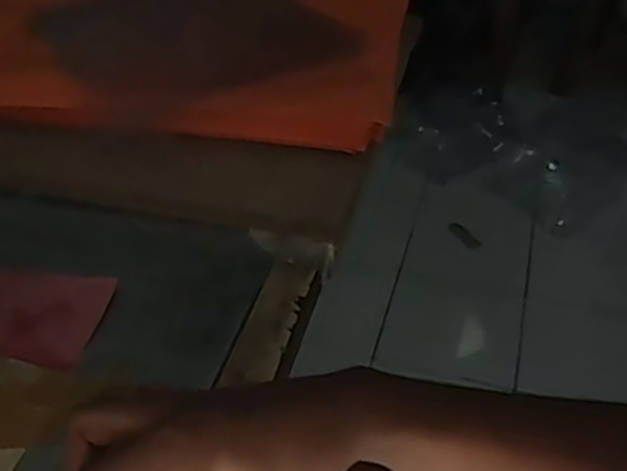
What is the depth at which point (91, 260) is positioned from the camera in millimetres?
562

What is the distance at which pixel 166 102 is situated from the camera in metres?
0.71

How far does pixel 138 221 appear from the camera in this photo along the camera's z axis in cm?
60.3

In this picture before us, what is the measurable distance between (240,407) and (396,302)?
54.76 inches

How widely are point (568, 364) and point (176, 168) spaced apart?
1357 mm

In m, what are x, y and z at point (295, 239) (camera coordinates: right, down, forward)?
(-0.014, 0.003, 0.584)

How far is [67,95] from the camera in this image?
0.72 m

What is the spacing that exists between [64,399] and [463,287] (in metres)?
1.47

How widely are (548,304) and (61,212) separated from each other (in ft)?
4.77

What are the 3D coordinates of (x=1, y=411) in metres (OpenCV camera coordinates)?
(-0.190, 0.108, 0.452)

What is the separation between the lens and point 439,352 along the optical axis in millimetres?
1682

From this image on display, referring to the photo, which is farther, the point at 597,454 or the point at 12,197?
the point at 12,197

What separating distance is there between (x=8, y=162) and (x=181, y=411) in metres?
0.38

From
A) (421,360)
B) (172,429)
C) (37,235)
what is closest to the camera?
(172,429)

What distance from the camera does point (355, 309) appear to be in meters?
1.71

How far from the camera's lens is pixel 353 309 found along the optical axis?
170.4 centimetres

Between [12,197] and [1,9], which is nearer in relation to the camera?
[12,197]

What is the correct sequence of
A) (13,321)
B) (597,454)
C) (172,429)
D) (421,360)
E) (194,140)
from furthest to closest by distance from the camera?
(421,360)
(194,140)
(13,321)
(597,454)
(172,429)

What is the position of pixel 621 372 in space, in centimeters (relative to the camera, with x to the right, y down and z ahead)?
(70.8, 31.5, 180.6)

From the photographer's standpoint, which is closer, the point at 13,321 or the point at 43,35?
the point at 13,321

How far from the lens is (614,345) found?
1.80 metres

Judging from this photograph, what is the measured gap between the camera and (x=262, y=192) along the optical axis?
24.99 inches

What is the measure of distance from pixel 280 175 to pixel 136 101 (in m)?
0.18
